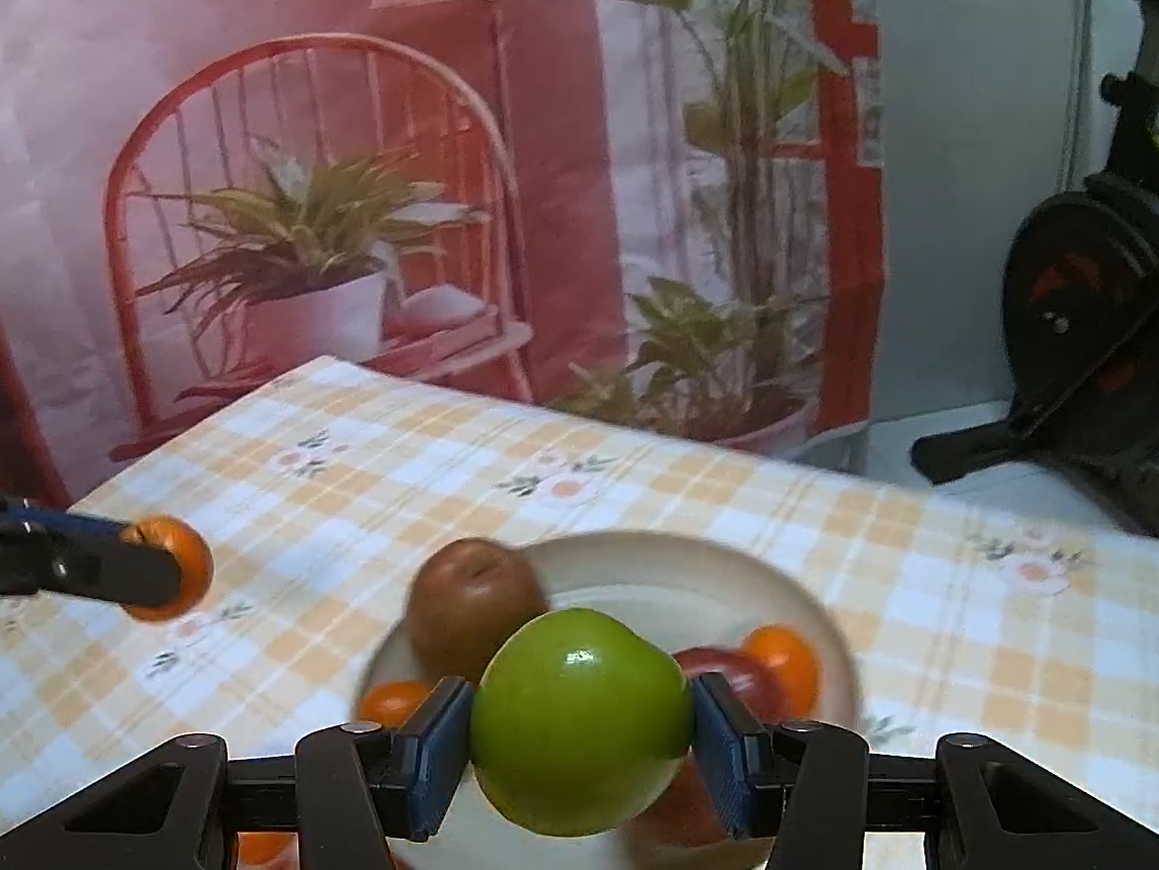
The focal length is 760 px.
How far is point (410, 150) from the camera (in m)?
0.65
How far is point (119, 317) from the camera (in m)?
0.61
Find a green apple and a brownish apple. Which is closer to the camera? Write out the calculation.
Green apple: at (580, 715), depth ~ 12.2 cm
Brownish apple: at (473, 592), depth ~ 28.3 cm
Depths: 12.2 < 28.3
Closer: green apple
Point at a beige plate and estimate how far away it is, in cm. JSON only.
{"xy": [681, 592], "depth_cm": 34.1}
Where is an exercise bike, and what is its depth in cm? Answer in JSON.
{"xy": [1136, 345], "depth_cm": 92.3}
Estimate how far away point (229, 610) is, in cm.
38.1
